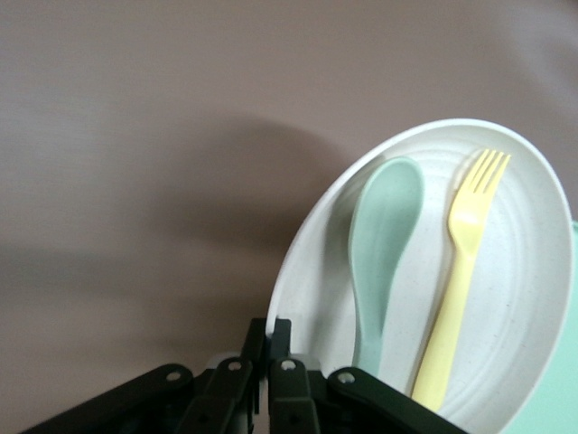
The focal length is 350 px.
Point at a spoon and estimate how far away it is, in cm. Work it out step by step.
Location: (388, 208)
Edge pixels: (355, 330), (401, 157)
Apparent size = √((401 - 355)² + (330 - 157)²) = 179 px
True size ≈ 8.9 cm
Distance = focal length × true size / apparent size = 350 × 8.9 / 179 = 17.4 cm
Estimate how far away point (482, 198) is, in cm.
19.9
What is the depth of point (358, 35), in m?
0.263
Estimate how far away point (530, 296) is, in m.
0.223
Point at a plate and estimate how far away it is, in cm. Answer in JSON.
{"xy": [517, 306], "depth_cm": 22.5}
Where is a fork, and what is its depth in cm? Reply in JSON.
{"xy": [470, 207], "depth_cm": 20.0}
